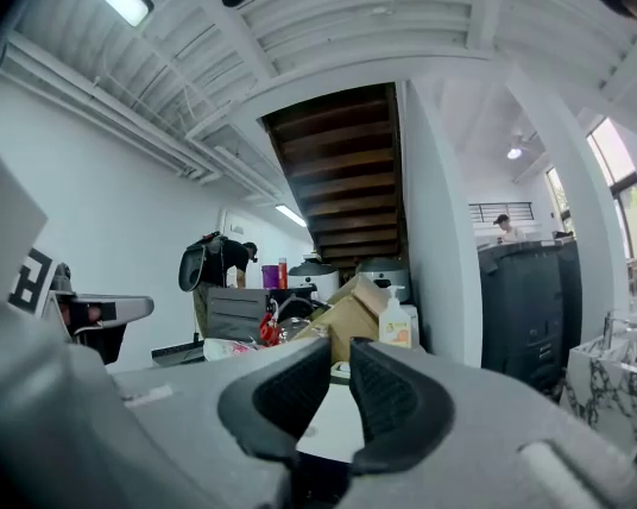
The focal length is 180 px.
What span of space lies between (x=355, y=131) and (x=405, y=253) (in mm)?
1898

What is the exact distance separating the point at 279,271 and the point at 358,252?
70.41 inches

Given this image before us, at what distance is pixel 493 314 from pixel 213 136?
309.1cm

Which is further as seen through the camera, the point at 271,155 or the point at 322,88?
the point at 271,155

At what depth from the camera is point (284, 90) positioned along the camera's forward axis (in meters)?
1.165

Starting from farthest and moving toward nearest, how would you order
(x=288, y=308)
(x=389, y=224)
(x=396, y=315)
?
(x=389, y=224) → (x=288, y=308) → (x=396, y=315)

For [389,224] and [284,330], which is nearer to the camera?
[284,330]

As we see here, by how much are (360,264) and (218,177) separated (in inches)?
85.53

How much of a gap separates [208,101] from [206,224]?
169.9 cm

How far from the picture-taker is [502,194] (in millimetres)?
5010

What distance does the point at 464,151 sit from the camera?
4623mm

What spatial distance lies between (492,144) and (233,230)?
8.311m

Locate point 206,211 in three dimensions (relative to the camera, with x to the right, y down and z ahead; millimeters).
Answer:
(-1698, -631, 2470)

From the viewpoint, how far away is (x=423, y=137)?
1019mm

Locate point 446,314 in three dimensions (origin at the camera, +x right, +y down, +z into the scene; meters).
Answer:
(0.778, 0.383, 0.914)

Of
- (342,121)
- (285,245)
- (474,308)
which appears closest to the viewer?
(474,308)

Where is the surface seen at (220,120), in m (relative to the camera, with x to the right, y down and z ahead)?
(-1.014, -1.302, 1.435)

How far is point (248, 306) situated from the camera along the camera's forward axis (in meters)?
0.995

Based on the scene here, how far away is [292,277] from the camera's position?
1767 millimetres

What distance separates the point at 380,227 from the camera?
8.142 ft

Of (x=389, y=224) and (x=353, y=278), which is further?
(x=389, y=224)

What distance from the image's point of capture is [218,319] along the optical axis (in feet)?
3.521

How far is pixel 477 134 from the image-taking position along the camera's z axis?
3759 millimetres
